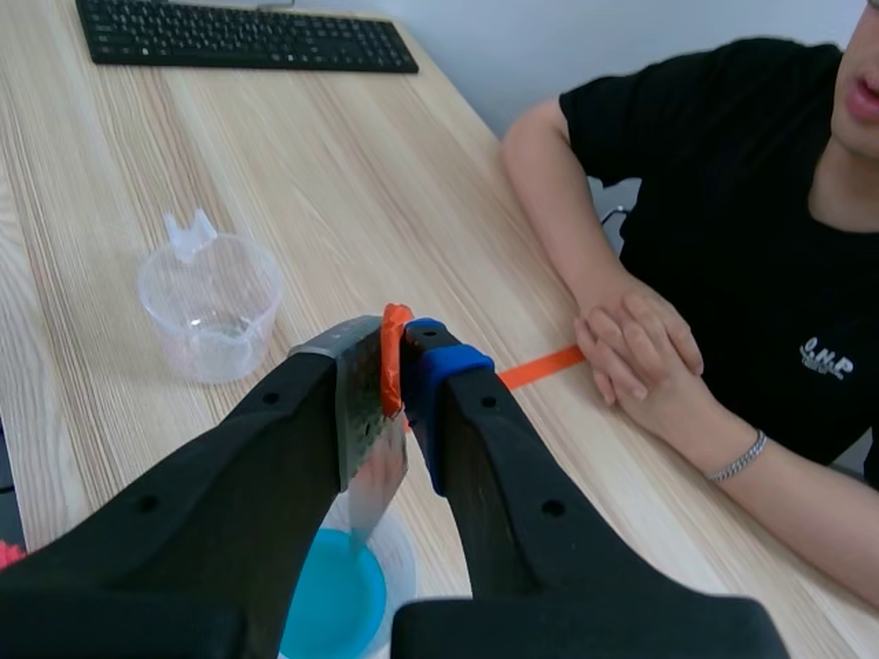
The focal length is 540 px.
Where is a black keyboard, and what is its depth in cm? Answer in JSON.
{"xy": [135, 33], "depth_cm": 61.5}
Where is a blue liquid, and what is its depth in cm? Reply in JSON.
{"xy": [337, 610], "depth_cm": 34.2}
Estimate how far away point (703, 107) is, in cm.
55.0
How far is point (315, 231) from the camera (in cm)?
54.3
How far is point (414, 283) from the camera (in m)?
0.543
